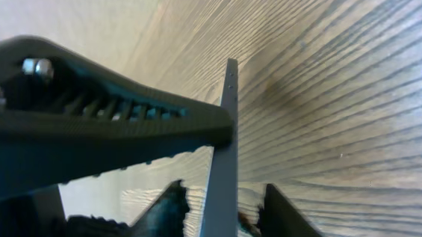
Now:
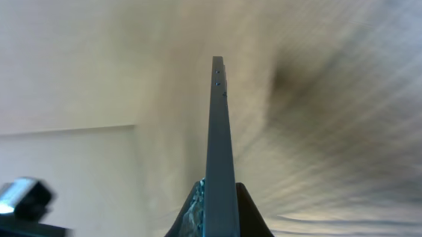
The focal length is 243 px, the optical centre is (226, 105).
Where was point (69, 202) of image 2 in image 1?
hidden
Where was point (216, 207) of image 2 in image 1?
on the gripper
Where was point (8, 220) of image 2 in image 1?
moved
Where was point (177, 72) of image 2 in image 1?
[182, 12]
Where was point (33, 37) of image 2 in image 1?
out of view
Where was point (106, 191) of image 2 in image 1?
hidden
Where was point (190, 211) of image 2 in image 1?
on the gripper
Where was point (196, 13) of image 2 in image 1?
out of view
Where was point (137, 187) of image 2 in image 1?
hidden
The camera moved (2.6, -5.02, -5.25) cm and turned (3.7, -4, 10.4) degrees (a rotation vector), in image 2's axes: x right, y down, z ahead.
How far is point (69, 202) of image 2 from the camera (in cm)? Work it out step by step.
In image 1: hidden, so can't triangulate
Depth ≈ 76.5 cm
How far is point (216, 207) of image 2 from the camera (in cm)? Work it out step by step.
In image 1: it moves with the camera, so can't triangulate
Depth ≈ 6.7 cm
